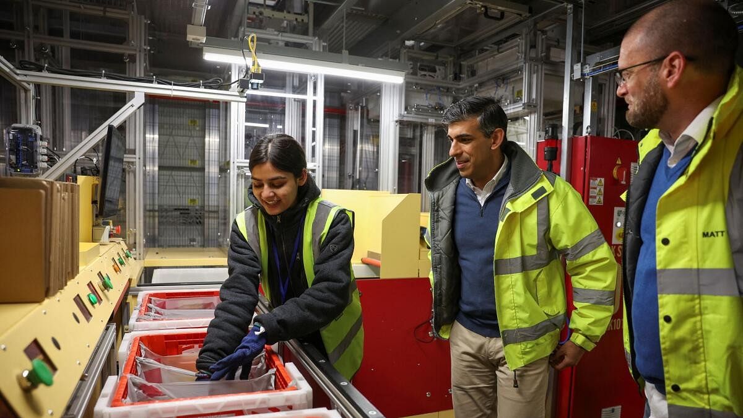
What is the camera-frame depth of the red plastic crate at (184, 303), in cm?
222.5
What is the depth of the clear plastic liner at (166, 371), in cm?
138.2
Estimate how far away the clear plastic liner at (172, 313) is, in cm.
194.0
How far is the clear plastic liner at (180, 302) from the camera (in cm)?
219.1
